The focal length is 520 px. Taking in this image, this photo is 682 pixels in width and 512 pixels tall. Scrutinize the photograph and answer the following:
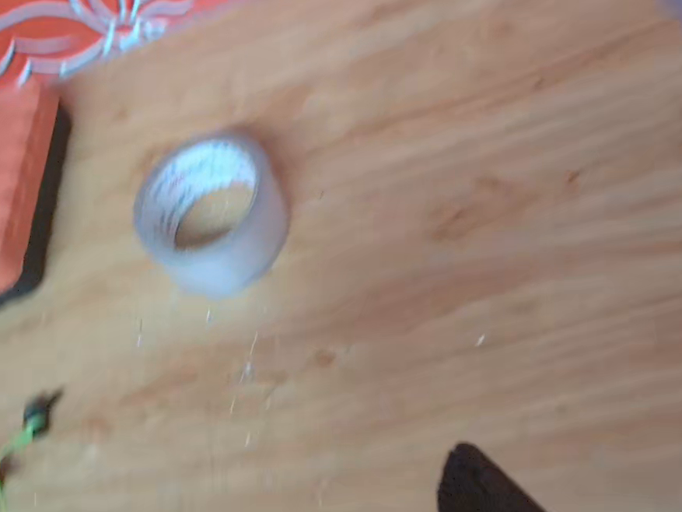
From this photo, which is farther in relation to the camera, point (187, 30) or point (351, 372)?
point (187, 30)

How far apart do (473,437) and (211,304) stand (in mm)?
165

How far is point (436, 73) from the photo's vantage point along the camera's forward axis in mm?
398

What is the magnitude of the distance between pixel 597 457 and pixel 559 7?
0.928ft

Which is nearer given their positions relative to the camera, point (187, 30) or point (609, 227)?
point (609, 227)

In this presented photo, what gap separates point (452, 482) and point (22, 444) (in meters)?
0.327

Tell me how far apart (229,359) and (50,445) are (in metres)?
0.129

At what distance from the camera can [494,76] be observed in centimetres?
38.7

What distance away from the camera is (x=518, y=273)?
0.322 meters

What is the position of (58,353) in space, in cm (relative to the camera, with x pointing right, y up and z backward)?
(-20.2, -6.7, -35.1)

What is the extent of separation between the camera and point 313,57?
0.435m

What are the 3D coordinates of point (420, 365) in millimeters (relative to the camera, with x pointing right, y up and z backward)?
(38, -52, -309)

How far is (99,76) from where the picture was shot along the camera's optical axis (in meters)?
0.493

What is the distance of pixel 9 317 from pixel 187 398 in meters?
0.175

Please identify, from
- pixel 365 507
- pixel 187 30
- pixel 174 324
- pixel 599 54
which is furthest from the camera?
pixel 187 30

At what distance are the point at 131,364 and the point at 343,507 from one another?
0.154 metres

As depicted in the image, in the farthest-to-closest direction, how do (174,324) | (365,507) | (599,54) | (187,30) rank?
1. (187,30)
2. (599,54)
3. (174,324)
4. (365,507)

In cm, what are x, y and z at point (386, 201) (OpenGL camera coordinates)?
(2.7, 3.5, -35.7)

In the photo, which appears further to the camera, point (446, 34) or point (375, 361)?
point (446, 34)

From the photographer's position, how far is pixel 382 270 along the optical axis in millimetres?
337

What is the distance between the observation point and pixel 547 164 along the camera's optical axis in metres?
0.349

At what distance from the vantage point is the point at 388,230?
13.66 inches

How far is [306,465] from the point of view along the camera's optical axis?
11.64 inches
